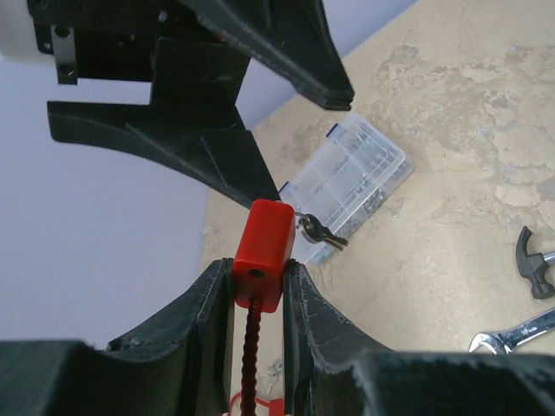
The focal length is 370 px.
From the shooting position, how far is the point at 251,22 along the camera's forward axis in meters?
0.125

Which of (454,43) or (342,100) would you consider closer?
(342,100)

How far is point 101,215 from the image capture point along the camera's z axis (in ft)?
2.256

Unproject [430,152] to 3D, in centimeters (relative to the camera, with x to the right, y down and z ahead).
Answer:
(19.5, -7.0, 47.2)

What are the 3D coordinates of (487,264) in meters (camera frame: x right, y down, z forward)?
(0.211, 0.057, 0.369)

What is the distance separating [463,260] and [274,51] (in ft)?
1.136

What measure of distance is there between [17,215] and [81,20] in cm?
55.3

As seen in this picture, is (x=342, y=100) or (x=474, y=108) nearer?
(x=342, y=100)

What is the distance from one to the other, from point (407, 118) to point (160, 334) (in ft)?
1.687

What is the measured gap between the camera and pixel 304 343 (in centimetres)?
7.6

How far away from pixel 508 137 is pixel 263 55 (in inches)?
15.00

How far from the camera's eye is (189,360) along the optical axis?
0.072 meters

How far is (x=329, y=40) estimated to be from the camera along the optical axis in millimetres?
137

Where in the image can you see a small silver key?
(321,232)

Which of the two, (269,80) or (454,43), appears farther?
(269,80)

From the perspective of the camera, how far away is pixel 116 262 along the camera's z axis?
26.59 inches

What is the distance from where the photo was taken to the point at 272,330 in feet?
1.813

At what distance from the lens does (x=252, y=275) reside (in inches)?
5.05
